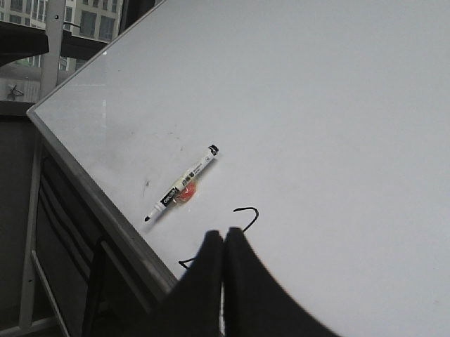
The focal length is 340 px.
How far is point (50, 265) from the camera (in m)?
0.890
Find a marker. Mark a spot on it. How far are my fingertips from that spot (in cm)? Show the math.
Where the fingertips would meet: pixel (229, 254), depth ≈ 11.7 cm
Marker: pixel (193, 172), depth ≈ 45.7 cm
Forward = object depth − fingertip depth = 45.7 − 11.7 = 34.0 cm
Right of the fingertips ≈ -4.7 cm
Down from the fingertips ≈ -1.7 cm
Straight-line distance = √(forward² + right² + down²) = √(34.0² + (-4.7)² + (-1.7)²) = 34.4 cm
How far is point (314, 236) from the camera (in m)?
0.356
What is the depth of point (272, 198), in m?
0.406
